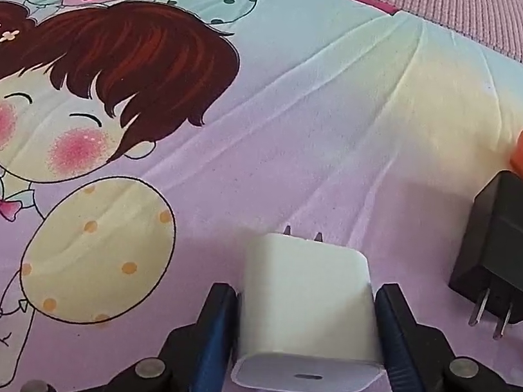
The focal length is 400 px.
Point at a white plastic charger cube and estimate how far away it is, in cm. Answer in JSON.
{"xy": [309, 335], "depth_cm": 10.0}
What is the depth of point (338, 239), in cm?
15.4
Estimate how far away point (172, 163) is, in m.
0.16
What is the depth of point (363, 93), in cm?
20.7
